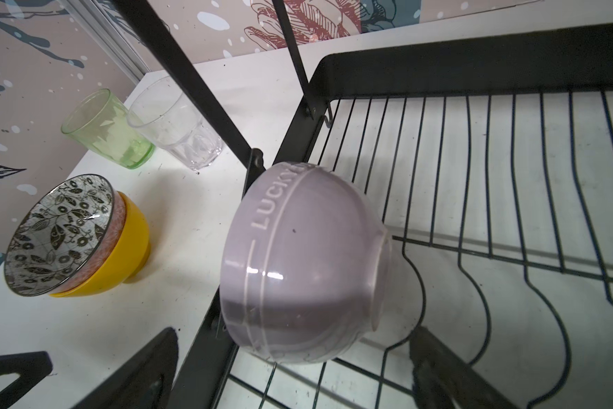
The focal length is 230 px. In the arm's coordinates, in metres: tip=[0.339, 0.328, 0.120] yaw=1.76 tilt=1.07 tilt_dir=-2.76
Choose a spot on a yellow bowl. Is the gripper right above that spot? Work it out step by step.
Yellow bowl: pixel (132, 245)
Where the gripper would land: (299, 340)
Error right in the picture ≈ -0.203 m
Error up in the picture ≈ 0.092 m
Picture right, in the arm's axes = (cos(yaw), sin(yaw)) = (cos(1.76), sin(1.76)) = (-0.188, 0.982)
Picture up, in the arm's axes = (-sin(yaw), cos(yaw)) = (-0.982, -0.188)
Move = error right · picture right + error up · picture up = -0.203 · (-0.188, 0.982) + 0.092 · (-0.982, -0.188) = (-0.052, -0.217) m
Target = tip + move = (0.339, 0.328) + (-0.052, -0.217) = (0.287, 0.111) m
Length of the move = √((-0.052)² + (-0.217)²) = 0.223 m
Lined up (within 0.02 m)? 0.223 ≥ 0.02, so no
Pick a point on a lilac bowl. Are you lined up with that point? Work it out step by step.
Lilac bowl: pixel (305, 259)
Where the gripper would land: (299, 340)
Error right in the picture ≈ 0.008 m
Error up in the picture ≈ 0.027 m
Picture right, in the arm's axes = (cos(yaw), sin(yaw)) = (cos(1.76), sin(1.76)) = (-0.188, 0.982)
Picture up, in the arm's axes = (-sin(yaw), cos(yaw)) = (-0.982, -0.188)
Move = error right · picture right + error up · picture up = 0.008 · (-0.188, 0.982) + 0.027 · (-0.982, -0.188) = (-0.028, 0.003) m
Target = tip + move = (0.339, 0.328) + (-0.028, 0.003) = (0.311, 0.331) m
Length of the move = √((-0.028)² + 0.003²) = 0.028 m
Lined up (within 0.02 m)? 0.028 ≥ 0.02, so no
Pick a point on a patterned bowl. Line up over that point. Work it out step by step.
Patterned bowl: pixel (60, 231)
Where the gripper would land: (299, 340)
Error right in the picture ≈ -0.297 m
Error up in the picture ≈ 0.113 m
Picture right, in the arm's axes = (cos(yaw), sin(yaw)) = (cos(1.76), sin(1.76)) = (-0.188, 0.982)
Picture up, in the arm's axes = (-sin(yaw), cos(yaw)) = (-0.982, -0.188)
Move = error right · picture right + error up · picture up = -0.297 · (-0.188, 0.982) + 0.113 · (-0.982, -0.188) = (-0.055, -0.313) m
Target = tip + move = (0.339, 0.328) + (-0.055, -0.313) = (0.284, 0.015) m
Length of the move = √((-0.055)² + (-0.313)²) = 0.318 m
Lined up before moving (within 0.02 m)? 0.318 ≥ 0.02, so no
